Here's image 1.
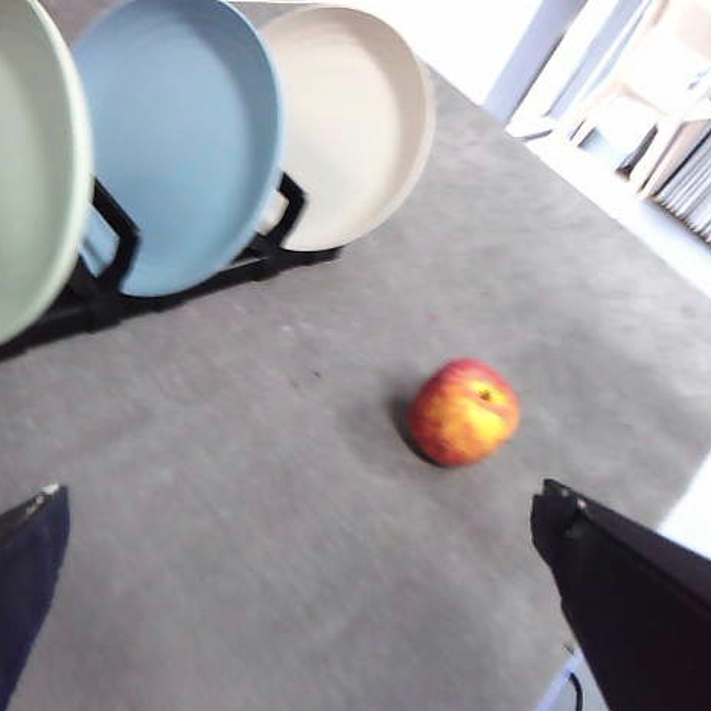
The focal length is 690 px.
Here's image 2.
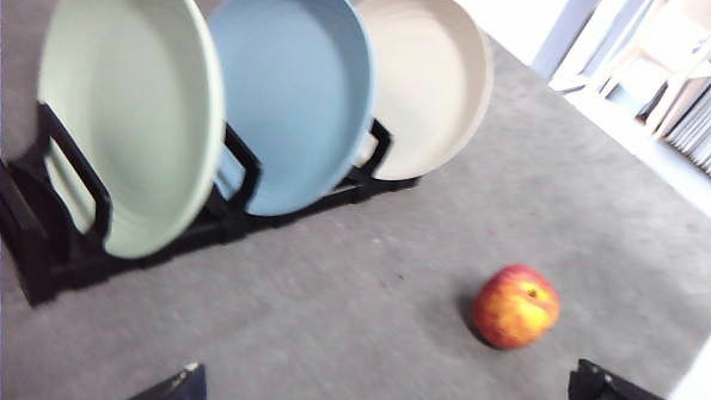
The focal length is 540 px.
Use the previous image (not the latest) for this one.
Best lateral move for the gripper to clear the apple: left.
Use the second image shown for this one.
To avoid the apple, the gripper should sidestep left.
